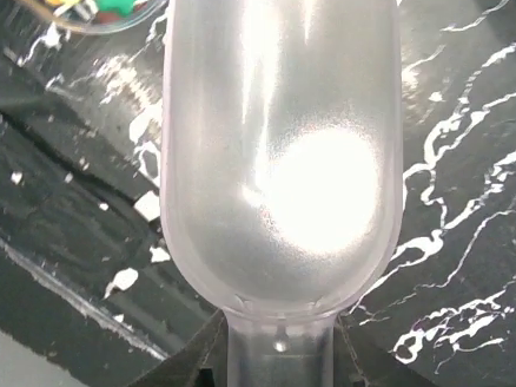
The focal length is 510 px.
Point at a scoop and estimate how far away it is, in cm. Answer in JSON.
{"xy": [283, 158], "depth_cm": 11.1}
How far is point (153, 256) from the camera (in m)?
0.34
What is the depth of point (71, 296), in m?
0.34
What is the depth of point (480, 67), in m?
0.31
